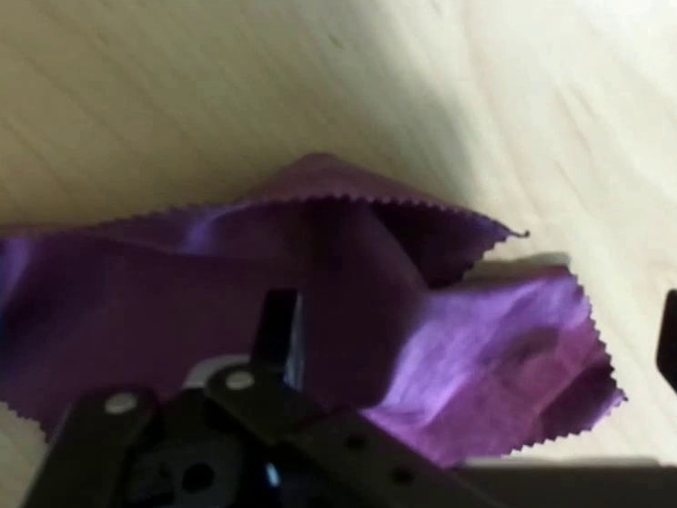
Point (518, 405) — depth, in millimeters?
209 millimeters

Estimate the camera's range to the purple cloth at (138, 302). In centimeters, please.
17.7 centimeters

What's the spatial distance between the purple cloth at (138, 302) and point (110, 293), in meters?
0.007 meters

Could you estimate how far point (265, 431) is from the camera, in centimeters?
10.0 centimeters

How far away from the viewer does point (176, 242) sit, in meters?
0.173 meters

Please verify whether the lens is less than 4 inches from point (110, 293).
no

